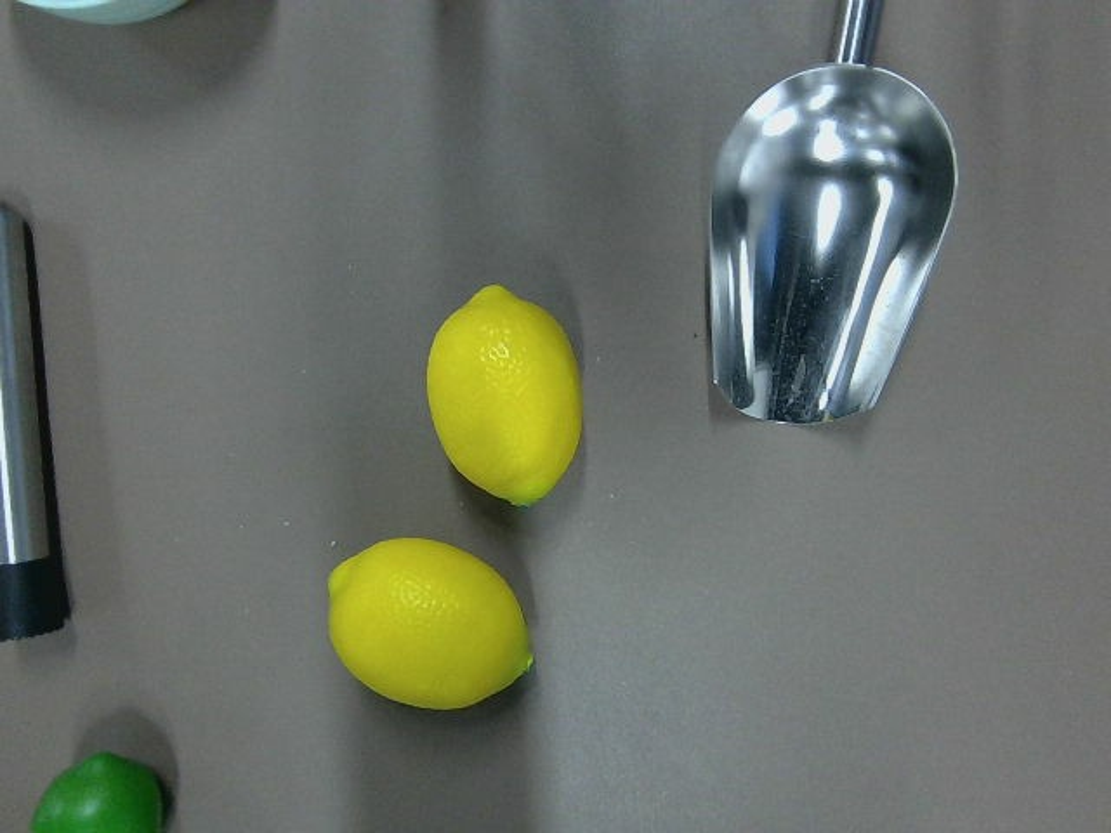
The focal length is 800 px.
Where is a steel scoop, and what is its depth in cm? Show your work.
Pixel: (832, 261)
Edge pixels: (760, 419), (872, 67)
Apparent span = sqrt((872 - 760)**2 + (419 - 67)**2) = 369 px
Actual span ~ 15.0 cm
Depth = focal length * actual span / apparent span = 800 * 15.0 / 369 = 32.5 cm
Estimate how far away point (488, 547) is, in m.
0.379
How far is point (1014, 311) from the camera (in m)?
0.358
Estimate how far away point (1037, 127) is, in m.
0.356
